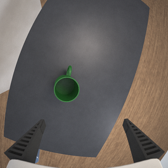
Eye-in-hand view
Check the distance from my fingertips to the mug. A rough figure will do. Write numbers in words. thirty centimetres
